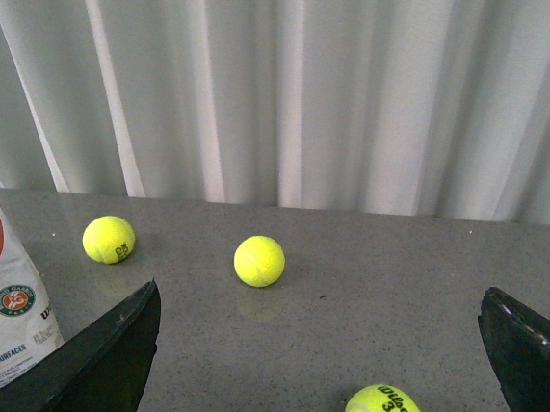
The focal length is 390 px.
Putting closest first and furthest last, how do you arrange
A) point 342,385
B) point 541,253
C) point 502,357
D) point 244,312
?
point 502,357 < point 342,385 < point 244,312 < point 541,253

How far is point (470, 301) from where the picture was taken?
19.48 inches

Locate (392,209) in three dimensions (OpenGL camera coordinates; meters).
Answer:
(0.216, -0.006, -0.699)

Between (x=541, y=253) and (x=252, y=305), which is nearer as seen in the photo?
(x=252, y=305)

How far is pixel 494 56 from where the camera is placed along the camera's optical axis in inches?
22.06

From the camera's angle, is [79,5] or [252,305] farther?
[79,5]

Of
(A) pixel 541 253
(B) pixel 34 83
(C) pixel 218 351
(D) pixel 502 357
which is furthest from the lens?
(B) pixel 34 83

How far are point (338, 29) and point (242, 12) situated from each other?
144mm

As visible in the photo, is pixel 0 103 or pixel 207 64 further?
pixel 0 103

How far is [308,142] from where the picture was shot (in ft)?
2.103

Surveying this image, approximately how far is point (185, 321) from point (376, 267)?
27.8 centimetres

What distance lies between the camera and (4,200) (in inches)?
29.26

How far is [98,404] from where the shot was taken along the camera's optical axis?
73 millimetres

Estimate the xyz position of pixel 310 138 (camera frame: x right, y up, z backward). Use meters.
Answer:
(0.059, 0.113, -0.638)

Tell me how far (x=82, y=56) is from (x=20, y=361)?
0.504 m

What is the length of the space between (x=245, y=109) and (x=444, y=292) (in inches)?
16.42

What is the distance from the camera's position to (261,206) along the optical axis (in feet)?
2.363

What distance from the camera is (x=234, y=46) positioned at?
23.08 inches

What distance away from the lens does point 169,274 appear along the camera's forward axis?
0.546 m

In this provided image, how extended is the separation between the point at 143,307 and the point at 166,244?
1.785 feet

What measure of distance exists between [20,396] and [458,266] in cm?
59.2

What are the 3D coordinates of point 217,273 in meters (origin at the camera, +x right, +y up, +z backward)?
(-0.082, -0.097, -0.547)

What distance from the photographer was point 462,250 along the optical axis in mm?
595
